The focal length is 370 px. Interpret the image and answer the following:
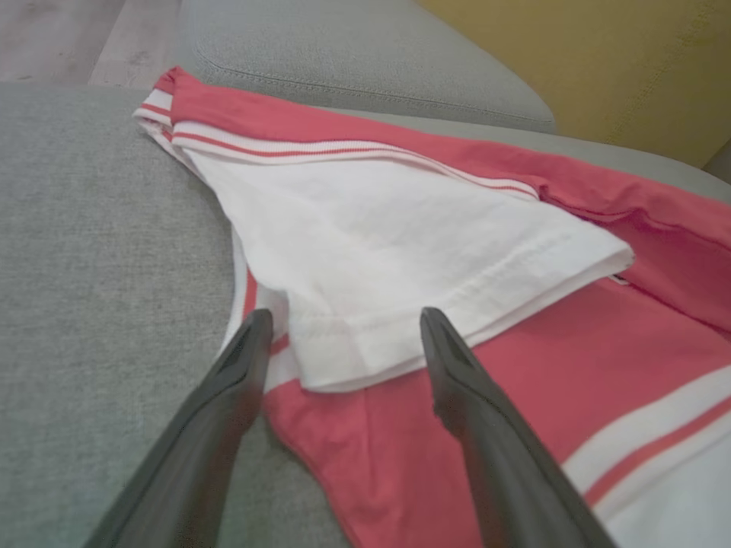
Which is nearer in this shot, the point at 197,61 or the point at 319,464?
the point at 319,464

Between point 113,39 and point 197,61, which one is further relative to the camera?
point 113,39

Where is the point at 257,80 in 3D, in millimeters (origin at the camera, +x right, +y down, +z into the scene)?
(-114, -205, 391)

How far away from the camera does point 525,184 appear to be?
0.176 meters

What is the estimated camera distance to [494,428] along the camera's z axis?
0.069 meters

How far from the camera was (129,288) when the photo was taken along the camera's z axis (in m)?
0.103

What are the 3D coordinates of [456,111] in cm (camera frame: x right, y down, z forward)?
(11.5, -20.6, 48.5)

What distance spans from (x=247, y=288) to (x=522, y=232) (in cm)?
9.5

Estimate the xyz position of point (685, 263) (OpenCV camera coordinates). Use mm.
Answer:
(143, -5, 169)

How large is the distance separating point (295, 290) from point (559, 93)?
28.52 inches

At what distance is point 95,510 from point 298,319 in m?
0.060

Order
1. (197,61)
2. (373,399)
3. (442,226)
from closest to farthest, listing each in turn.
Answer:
(373,399), (442,226), (197,61)

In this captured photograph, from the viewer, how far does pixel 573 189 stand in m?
0.180

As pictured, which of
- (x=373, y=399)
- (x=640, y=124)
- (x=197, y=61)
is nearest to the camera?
(x=373, y=399)

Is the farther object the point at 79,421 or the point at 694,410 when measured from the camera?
the point at 694,410

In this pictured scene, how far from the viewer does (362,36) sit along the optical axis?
484 millimetres

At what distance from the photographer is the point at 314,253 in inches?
4.95

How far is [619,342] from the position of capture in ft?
0.431

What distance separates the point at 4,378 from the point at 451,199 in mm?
141

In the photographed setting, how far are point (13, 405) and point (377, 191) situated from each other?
12.4cm

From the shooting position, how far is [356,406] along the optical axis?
96mm

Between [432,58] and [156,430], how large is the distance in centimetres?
55.7

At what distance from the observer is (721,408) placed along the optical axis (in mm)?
113
